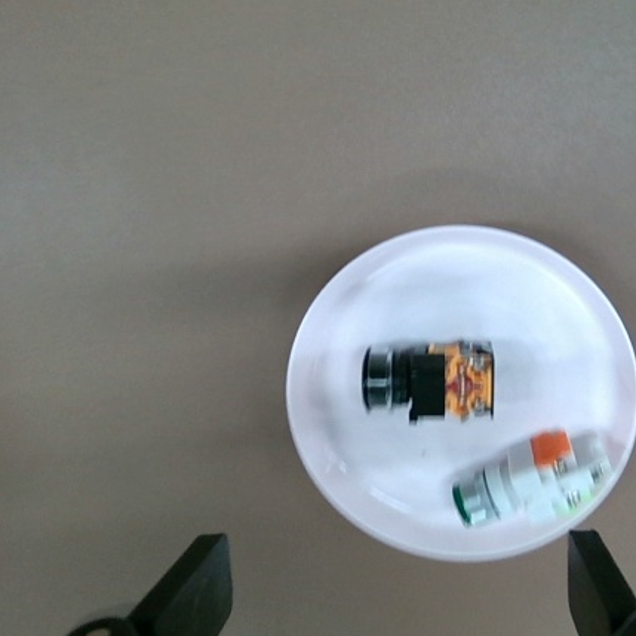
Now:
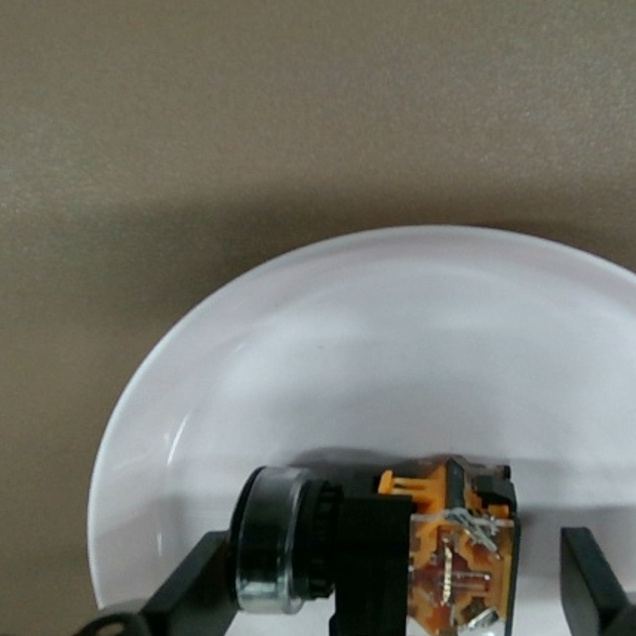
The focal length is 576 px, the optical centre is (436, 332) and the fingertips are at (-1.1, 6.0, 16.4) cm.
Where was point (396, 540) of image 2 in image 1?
[439, 370]
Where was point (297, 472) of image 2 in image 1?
[389, 348]
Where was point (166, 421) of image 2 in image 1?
[324, 329]
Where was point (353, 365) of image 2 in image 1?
[413, 295]
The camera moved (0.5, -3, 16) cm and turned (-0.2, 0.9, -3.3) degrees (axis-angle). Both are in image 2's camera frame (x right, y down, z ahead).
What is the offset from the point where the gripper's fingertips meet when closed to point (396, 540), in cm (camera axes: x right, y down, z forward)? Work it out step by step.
Same point in image 1: (439, 370)
Lens distortion: small
Corrected for the turn = (439, 370) rotated by (0.2, -0.9, 3.3) degrees = (428, 368)
Disparity in y = 368 - 540 = -172 px
Pixels from centre = 368 - 332 = 36 px
Depth = (focal length * move down - pixels from centre * move ahead) / disparity = (576 * (-3) - 36 * 16) / (-172) = (-1728 - 576) / (-172) = -2304 / (-172) = 13.4 cm
Right of the camera = (x - centre x) * depth / focal length = (396 - 436) * 13.4 / 576 = -0.9 cm
Down from the camera = (y - centre y) * depth / focal length = (540 - 332) * 13.4 / 576 = 4.8 cm
From the fingertips = (right, down, depth) - fingertips = (-0.9, 4.8, 13.4) - (-1.1, 6.0, 16.4) = (0.2, -1.2, -3.0) cm
If I closed now, would that point be between the fingertips? maybe
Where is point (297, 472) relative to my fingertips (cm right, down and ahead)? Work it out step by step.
Same point in image 1: (389, 348)
Lens distortion: small
Corrected for the turn = (389, 348) rotated by (0.2, -0.9, 3.3) degrees = (379, 343)
Disparity in y = 343 - 472 = -129 px
Pixels from centre = 343 - 332 = 11 px
Depth = (focal length * move down - pixels from centre * move ahead) / disparity = (576 * (-3) - 11 * 16) / (-129) = (-1728 - 176) / (-129) = -1904 / (-129) = 14.8 cm
Right of the camera = (x - centre x) * depth / focal length = (297 - 436) * 14.8 / 576 = -3.6 cm
Down from the camera = (y - centre y) * depth / focal length = (472 - 332) * 14.8 / 576 = 3.6 cm
From the fingertips = (right, down, depth) - fingertips = (-3.6, 3.6, 14.8) - (-1.1, 6.0, 16.4) = (-2.5, -2.4, -1.6) cm
If I closed now, would that point be between the fingertips? no
